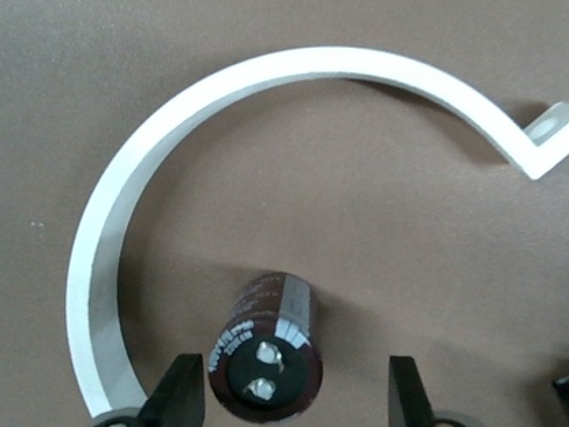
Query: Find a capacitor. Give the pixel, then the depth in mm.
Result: (264, 341), 136 mm
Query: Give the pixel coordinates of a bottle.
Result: not in view
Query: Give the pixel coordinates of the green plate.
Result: no green plate in this image
